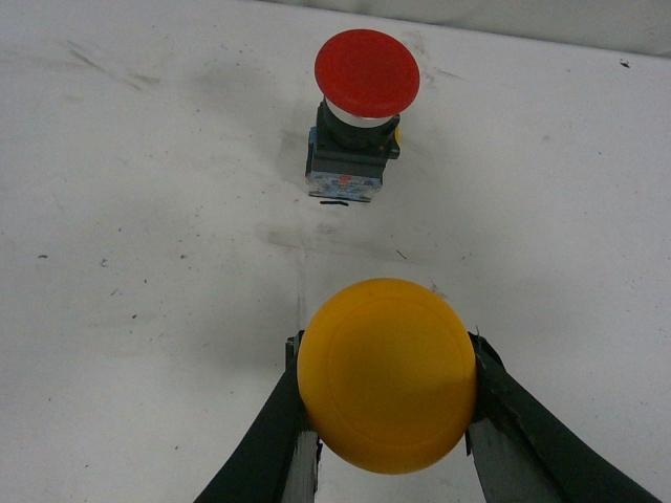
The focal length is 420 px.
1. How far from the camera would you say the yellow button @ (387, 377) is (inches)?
3.2 in
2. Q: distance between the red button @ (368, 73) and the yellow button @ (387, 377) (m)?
0.115 m
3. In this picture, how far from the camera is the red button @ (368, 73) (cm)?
15.2 cm
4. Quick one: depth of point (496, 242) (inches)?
8.7 in
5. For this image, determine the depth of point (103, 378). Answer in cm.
17.5 cm
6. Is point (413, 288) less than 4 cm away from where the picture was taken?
nope
